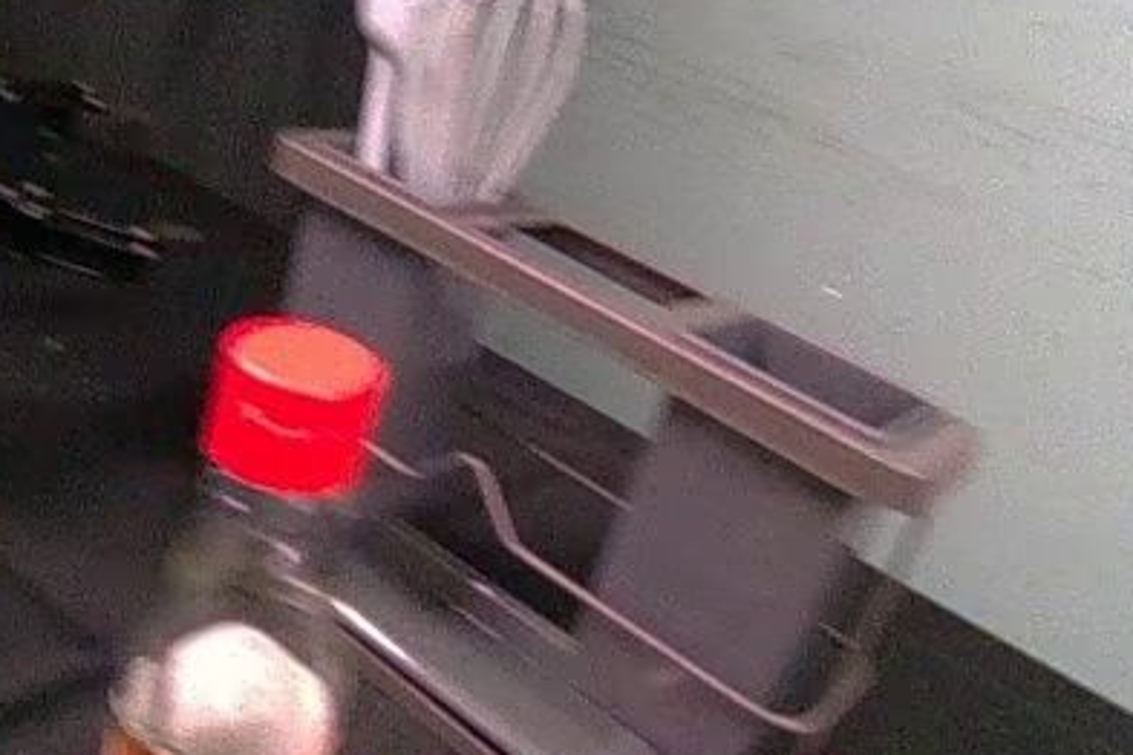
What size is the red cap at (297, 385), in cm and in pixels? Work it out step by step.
Physical size ~ 3.4 cm
Opposite edges: (267, 489), (316, 323)
Apparent size = sqrt((316 - 267)**2 + (489 - 323)**2) = 173 px
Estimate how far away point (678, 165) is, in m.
0.90
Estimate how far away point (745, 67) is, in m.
0.85
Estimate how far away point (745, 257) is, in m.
0.88
